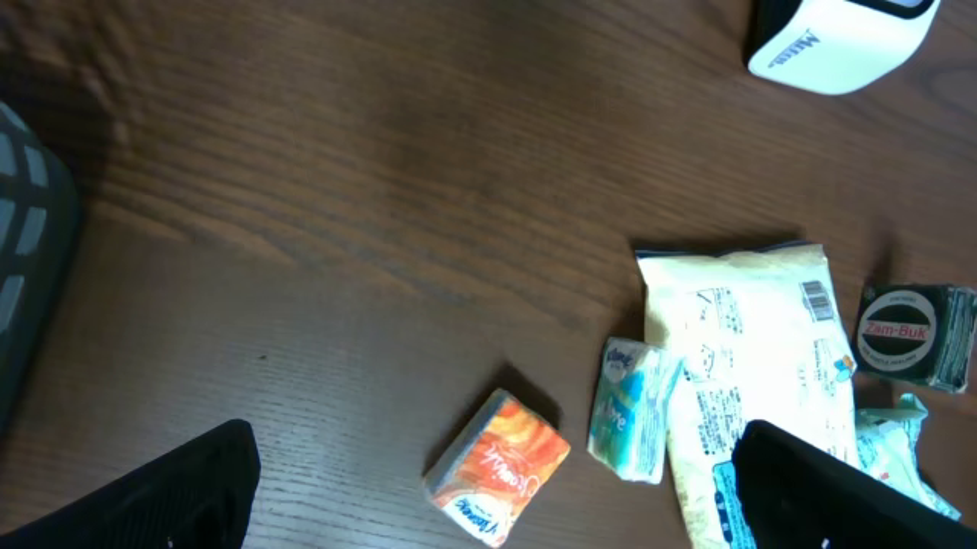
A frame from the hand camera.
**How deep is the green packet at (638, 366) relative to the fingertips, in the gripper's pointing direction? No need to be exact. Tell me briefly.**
Approx. 15 cm.

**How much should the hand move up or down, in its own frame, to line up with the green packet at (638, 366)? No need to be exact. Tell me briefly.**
You'd move 9 cm down.

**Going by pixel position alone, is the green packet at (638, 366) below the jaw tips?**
No.

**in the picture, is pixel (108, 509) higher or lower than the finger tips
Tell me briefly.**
In the picture, pixel (108, 509) appears lower than the finger tips.

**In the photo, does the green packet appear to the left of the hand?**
No

